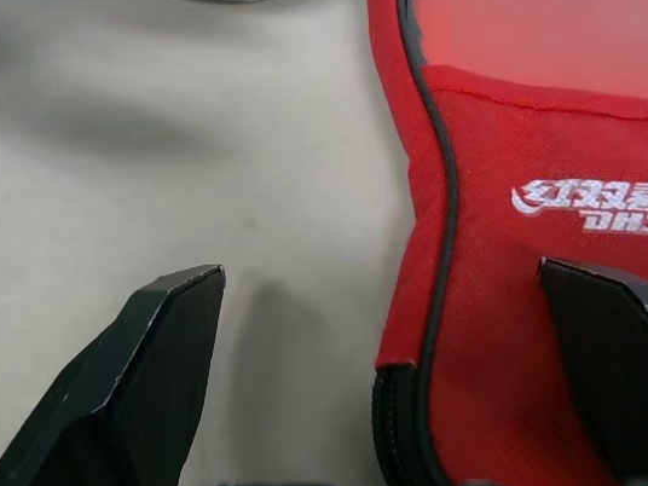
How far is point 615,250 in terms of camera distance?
10.7 centimetres

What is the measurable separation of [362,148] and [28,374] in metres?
0.101

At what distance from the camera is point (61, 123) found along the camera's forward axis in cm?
13.9

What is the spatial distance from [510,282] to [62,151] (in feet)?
0.406

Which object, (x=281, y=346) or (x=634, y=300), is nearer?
(x=634, y=300)

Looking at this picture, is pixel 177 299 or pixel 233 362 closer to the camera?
pixel 177 299

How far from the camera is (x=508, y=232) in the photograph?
11.0 centimetres

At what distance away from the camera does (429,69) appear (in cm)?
13.8

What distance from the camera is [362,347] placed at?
10.7 cm

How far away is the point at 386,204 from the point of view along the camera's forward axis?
0.425 ft

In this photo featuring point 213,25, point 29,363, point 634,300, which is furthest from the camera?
point 213,25

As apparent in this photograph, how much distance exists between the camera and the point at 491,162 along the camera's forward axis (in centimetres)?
12.0

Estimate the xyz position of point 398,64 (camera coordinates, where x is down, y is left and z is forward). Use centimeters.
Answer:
(-5.3, -2.2, 13.8)

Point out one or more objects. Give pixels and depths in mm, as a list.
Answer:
- small white logo [599,207]: 112 mm

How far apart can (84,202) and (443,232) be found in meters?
0.093

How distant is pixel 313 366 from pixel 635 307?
0.062 metres

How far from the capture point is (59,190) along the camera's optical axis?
0.127 metres

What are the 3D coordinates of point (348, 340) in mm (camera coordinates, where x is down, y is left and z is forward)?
(22, -6, 108)
